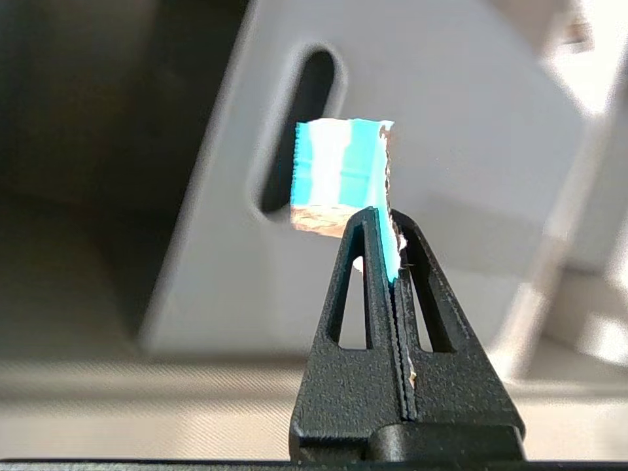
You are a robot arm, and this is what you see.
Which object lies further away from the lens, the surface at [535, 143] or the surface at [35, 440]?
the surface at [535, 143]
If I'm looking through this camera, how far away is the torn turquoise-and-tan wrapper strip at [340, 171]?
roughly 15 cm
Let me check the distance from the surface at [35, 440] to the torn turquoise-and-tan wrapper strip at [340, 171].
roughly 15 cm
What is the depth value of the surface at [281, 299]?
roughly 22 cm
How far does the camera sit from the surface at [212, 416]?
roughly 20 cm
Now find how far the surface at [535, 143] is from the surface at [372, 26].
roughly 17 cm
